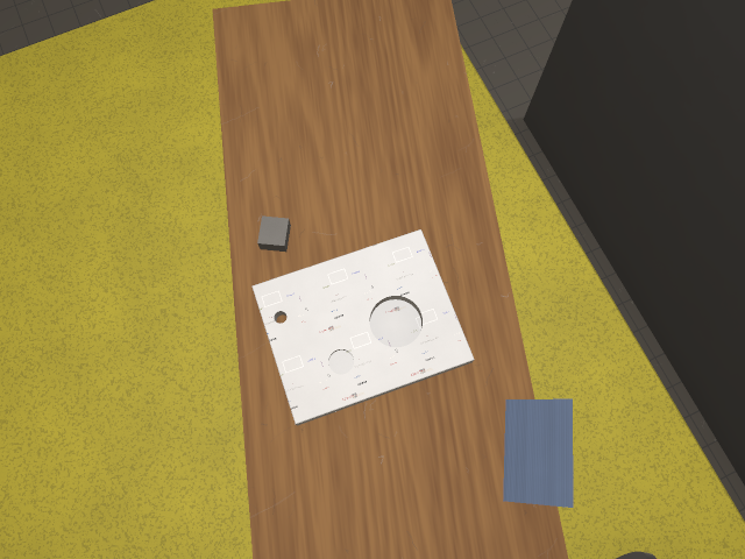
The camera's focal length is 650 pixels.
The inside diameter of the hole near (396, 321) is 4.1 cm.
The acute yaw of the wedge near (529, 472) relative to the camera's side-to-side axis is 85°.
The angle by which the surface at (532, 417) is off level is 37°.
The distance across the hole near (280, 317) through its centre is 1.0 cm.
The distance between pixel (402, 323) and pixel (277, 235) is 12.3 cm.
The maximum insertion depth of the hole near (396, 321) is 1.1 cm.
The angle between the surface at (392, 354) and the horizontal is 0°.
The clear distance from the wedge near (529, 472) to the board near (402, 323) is 3.8 cm.
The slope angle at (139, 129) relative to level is 0°.
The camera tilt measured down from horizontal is 72°.
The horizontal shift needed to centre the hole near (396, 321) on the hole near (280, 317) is 9.1 cm.
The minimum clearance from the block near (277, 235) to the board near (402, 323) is 2.3 cm.
